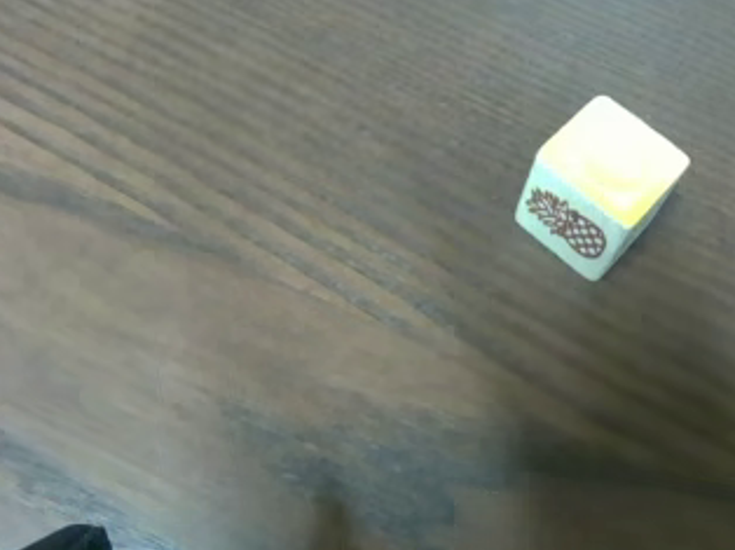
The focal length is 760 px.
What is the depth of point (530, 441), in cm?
18.5
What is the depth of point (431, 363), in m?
0.190
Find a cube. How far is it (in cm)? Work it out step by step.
Location: (607, 169)
Edges: (546, 246), (645, 122)
Size in pixels = sqrt((645 - 546)^2 + (246 - 122)^2) = 159 px
Physical size: about 4.0 cm
Depth = focal length * physical size / size in pixels = 760 * 4.0 / 159 = 19.1 cm
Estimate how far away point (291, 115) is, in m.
0.216
